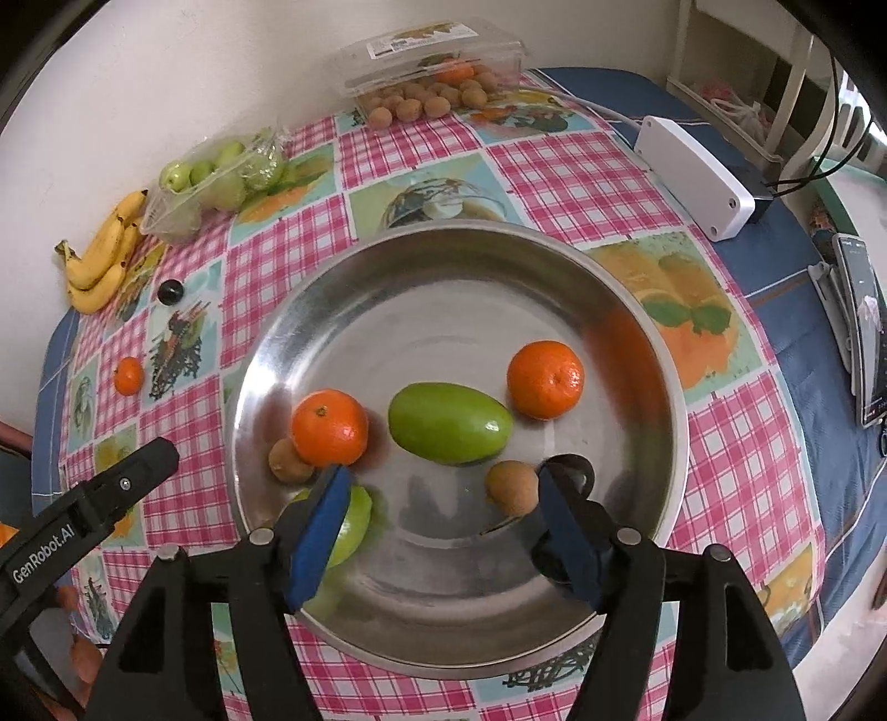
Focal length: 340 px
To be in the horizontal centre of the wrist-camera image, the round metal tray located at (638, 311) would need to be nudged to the left.
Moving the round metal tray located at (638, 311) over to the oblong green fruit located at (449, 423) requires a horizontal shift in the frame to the left.
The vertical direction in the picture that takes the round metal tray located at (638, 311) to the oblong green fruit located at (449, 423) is down.
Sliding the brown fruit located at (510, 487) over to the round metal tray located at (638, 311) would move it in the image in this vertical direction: up.
